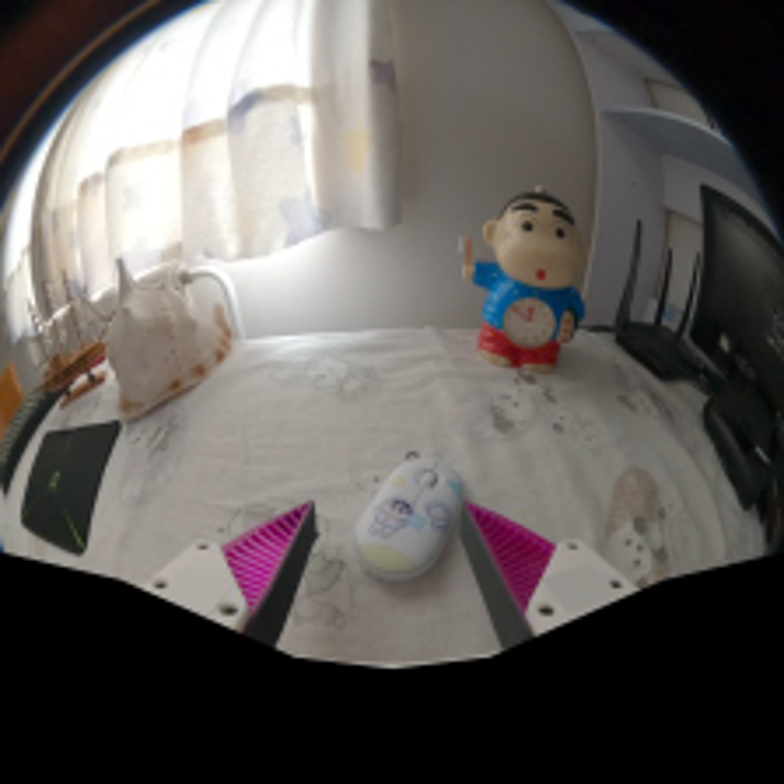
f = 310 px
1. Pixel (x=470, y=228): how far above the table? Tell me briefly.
Measured up from the table, pixel (x=470, y=228) is at 0.124 m.
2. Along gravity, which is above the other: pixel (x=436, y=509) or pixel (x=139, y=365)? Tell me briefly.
The one that's higher is pixel (x=139, y=365).
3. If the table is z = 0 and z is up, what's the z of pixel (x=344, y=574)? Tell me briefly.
Pixel (x=344, y=574) is 0.000 m above the table.
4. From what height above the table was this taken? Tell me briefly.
The camera is 0.208 m above the table.
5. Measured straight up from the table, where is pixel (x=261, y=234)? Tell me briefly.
Pixel (x=261, y=234) is 0.145 m above the table.
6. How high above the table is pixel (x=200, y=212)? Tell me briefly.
Pixel (x=200, y=212) is 0.211 m above the table.
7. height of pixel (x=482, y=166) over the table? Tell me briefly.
Relative to the table, the height of pixel (x=482, y=166) is 0.268 m.
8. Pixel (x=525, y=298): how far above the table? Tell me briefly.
Relative to the table, the height of pixel (x=525, y=298) is 0.093 m.
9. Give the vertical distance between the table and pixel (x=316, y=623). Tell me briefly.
Measured up from the table, pixel (x=316, y=623) is at 0.000 m.
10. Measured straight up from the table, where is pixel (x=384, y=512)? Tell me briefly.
Relative to the table, the height of pixel (x=384, y=512) is 0.021 m.
